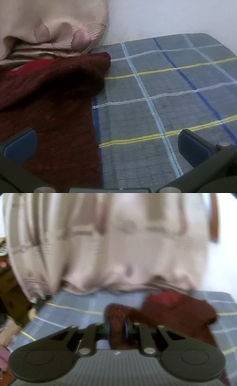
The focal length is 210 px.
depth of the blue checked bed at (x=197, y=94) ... 409 mm
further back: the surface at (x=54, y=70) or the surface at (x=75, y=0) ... The surface at (x=75, y=0)
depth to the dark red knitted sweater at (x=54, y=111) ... 383 mm
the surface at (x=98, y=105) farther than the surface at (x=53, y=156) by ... 120 mm
